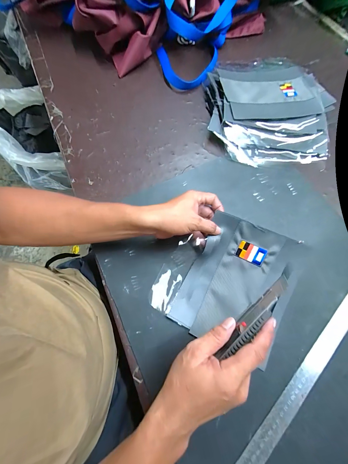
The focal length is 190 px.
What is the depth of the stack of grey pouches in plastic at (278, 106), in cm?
47.7
